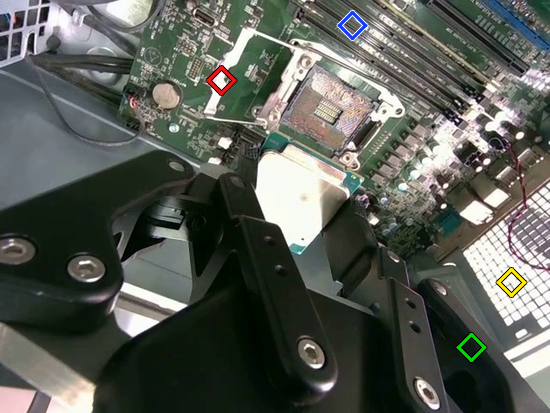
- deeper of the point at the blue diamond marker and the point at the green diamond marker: The point at the blue diamond marker.
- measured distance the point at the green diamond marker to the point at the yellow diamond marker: 18.9 cm.
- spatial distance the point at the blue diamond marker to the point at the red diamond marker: 9.8 cm.
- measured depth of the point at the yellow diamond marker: 24.6 cm.
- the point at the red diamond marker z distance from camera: 20.3 cm.
